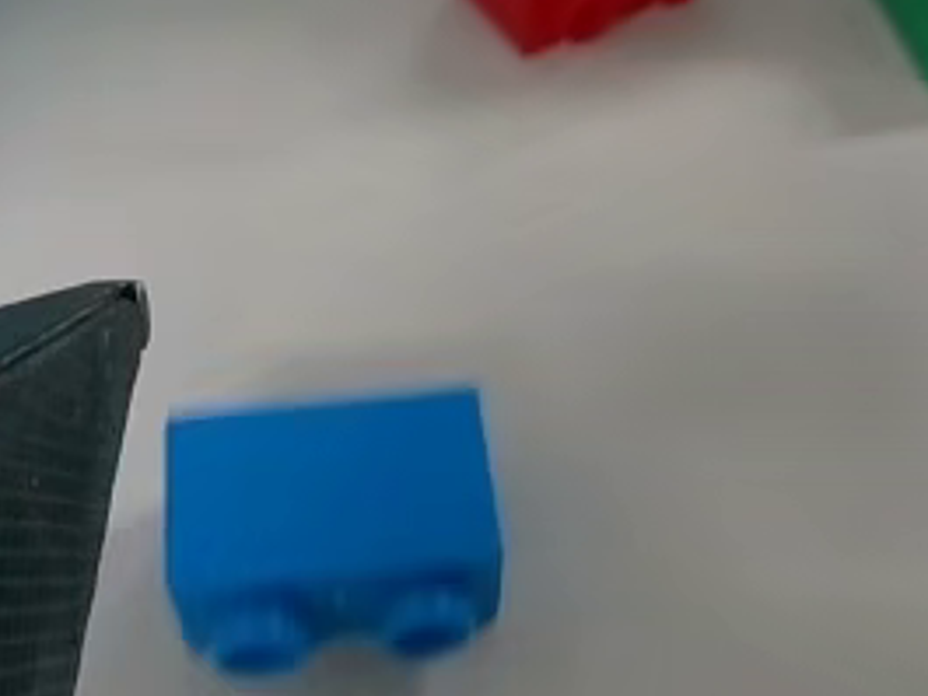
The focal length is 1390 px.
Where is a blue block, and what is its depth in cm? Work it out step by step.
Position in the image: (334, 519)
Edge pixels: (167, 550), (495, 519)
Apparent size = √((495 - 167)² + (550 - 519)²) = 329 px
Real size ≈ 3.1 cm
Distance = focal length × real size / apparent size = 1390 × 3.1 / 329 = 13.1 cm
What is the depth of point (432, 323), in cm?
16.5
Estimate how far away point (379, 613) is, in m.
0.132
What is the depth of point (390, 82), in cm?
19.2
